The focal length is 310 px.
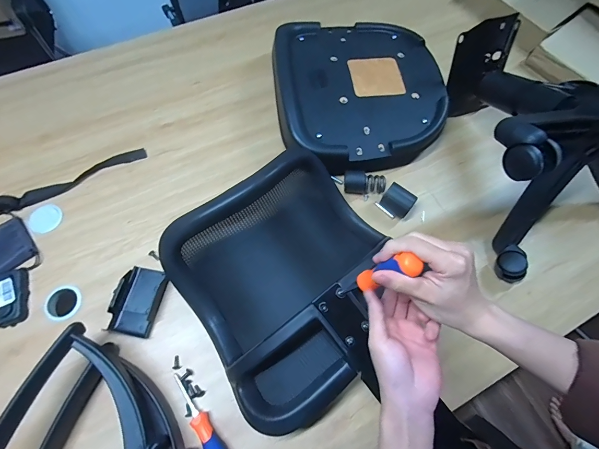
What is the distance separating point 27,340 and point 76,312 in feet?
0.315

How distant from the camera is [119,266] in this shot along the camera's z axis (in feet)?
2.098

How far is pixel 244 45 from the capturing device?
3.284 ft

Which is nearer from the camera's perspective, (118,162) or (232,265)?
(232,265)

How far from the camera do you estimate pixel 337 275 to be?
762 millimetres

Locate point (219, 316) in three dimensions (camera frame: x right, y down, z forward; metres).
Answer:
(-0.153, 0.174, 0.588)

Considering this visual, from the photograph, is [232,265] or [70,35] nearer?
[232,265]

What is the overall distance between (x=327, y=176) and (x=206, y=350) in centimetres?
41.8

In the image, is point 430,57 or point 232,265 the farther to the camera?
point 430,57

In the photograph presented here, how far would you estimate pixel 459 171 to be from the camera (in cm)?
76.3

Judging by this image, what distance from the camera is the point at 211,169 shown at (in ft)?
2.396

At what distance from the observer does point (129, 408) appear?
1.581 ft

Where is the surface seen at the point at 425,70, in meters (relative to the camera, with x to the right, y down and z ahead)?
(0.318, -0.387, 0.779)

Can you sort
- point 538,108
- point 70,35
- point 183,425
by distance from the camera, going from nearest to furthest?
point 183,425, point 538,108, point 70,35

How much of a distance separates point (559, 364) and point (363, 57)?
0.777m

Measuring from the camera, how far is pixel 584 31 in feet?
2.805

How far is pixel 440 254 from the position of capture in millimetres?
308

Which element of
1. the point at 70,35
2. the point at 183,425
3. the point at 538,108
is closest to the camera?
the point at 183,425

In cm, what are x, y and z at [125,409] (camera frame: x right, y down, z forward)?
(-27.0, 28.7, 48.1)

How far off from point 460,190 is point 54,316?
92.0cm

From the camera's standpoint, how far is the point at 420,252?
315mm

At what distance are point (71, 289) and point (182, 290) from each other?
254mm

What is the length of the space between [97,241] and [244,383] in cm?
43.8
